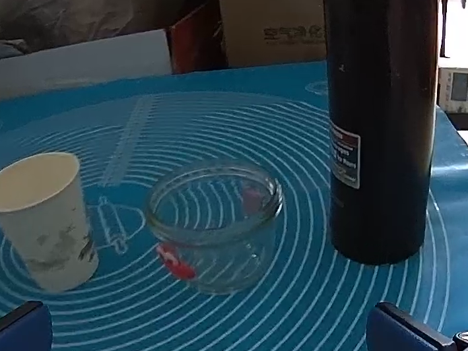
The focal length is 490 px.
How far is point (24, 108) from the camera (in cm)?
63.9
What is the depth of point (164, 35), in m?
0.63
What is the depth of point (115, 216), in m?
0.39
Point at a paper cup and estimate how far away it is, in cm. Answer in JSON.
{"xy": [36, 198], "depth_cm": 30.0}
